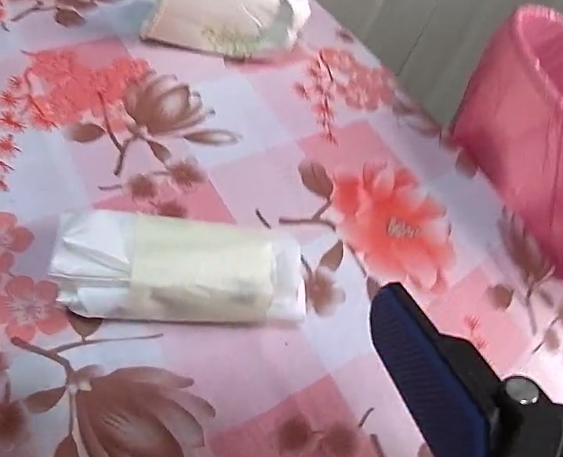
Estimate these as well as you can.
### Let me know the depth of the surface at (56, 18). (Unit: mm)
257 mm from the camera.

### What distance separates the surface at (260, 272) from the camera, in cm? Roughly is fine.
It's 18 cm away.

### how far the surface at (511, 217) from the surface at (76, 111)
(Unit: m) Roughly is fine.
approx 0.27 m

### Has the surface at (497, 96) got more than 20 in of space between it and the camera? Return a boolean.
False

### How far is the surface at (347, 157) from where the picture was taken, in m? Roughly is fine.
Estimated at 0.27 m.

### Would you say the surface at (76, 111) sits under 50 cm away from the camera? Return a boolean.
True

